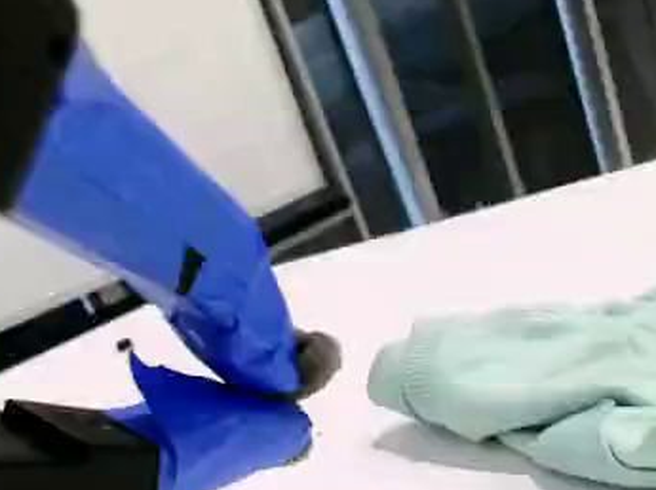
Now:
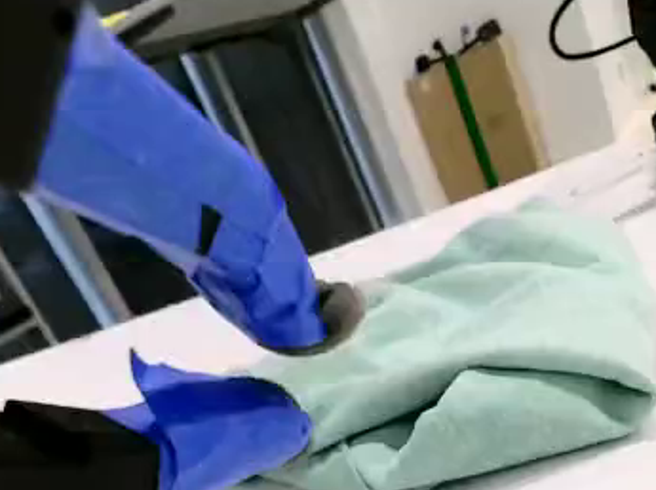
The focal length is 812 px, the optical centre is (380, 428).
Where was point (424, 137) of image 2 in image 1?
out of view
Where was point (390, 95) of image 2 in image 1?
out of view
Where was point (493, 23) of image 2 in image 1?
out of view
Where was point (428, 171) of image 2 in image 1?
out of view
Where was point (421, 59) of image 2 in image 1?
out of view
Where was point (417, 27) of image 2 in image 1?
out of view
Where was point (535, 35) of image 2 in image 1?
out of view
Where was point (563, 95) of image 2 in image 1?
out of view
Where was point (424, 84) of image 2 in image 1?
out of view
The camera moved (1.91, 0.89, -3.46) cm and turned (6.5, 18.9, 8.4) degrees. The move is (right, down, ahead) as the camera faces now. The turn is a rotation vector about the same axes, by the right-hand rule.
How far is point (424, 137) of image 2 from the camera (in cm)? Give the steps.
In image 1: out of view, so can't triangulate
Depth ≈ 265.9 cm
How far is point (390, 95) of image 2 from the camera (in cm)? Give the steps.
In image 1: out of view, so can't triangulate
Depth ≈ 255.2 cm
